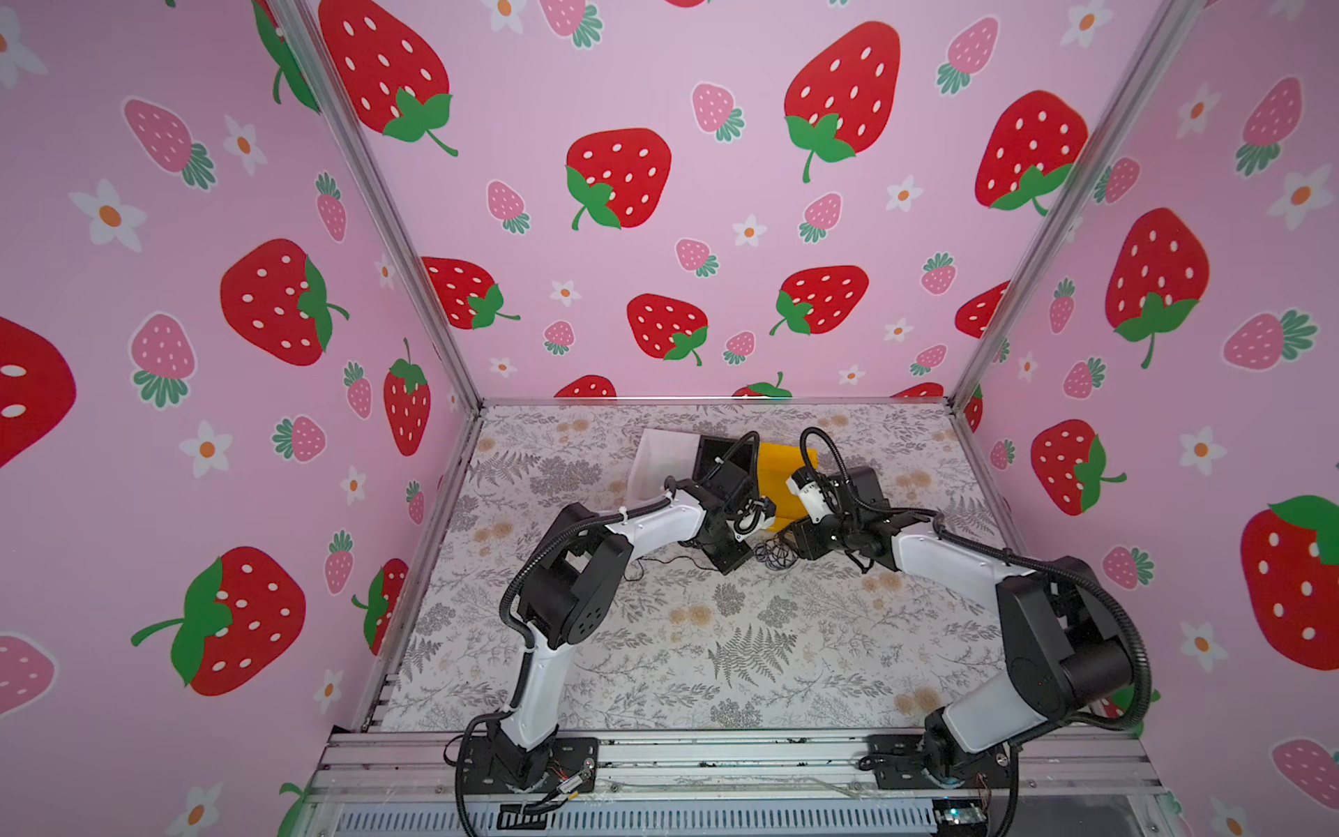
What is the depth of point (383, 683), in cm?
85.4
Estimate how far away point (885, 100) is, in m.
0.79
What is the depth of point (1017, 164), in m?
0.87
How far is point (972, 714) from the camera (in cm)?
60.6
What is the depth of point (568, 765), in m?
0.75
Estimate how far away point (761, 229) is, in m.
0.95
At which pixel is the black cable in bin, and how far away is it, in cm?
(719, 482), 80.2 cm
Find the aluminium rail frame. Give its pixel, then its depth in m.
(358, 782), 0.739 m
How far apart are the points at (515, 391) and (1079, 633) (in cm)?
114.1
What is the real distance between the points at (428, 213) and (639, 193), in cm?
38.9
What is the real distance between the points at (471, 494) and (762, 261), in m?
0.76
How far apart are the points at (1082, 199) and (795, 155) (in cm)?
50.0
